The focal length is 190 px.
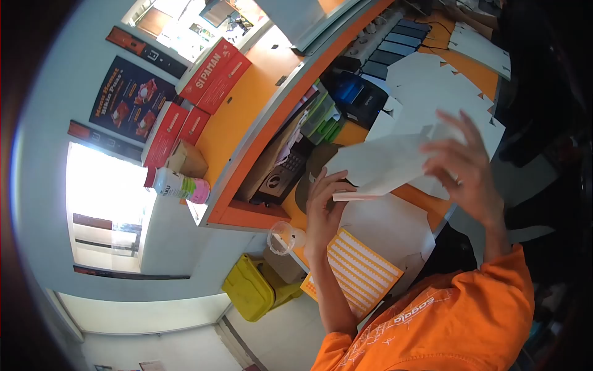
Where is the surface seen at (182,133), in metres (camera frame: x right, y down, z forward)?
(-0.324, -0.137, 0.398)

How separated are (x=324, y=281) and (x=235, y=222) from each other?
25.7cm

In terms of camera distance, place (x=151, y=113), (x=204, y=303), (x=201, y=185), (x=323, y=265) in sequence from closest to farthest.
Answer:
1. (x=323, y=265)
2. (x=201, y=185)
3. (x=151, y=113)
4. (x=204, y=303)

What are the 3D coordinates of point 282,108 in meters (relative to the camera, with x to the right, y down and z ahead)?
(-0.050, -0.151, 0.342)

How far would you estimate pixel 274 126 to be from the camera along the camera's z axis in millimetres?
362

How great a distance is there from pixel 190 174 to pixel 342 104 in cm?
45.3

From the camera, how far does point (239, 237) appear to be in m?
1.046

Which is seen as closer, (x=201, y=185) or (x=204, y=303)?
(x=201, y=185)

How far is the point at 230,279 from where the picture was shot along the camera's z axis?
3.697 feet

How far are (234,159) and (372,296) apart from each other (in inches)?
15.53

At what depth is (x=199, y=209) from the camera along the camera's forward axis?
1.174 ft

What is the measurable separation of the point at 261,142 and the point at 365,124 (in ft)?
1.038

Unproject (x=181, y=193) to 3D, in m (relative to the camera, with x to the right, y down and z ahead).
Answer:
(-0.236, 0.013, 0.296)

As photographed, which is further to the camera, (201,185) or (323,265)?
(201,185)

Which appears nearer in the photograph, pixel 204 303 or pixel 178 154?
pixel 178 154

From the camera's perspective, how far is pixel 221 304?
166.5 cm

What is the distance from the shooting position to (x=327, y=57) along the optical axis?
32.6 cm

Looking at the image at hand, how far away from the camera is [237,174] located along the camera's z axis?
36.1 cm

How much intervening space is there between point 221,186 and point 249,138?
0.111m

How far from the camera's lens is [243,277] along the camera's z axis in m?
1.059

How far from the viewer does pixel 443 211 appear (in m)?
0.391

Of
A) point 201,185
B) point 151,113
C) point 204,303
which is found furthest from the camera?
point 204,303

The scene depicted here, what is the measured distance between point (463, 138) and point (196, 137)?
0.562 meters
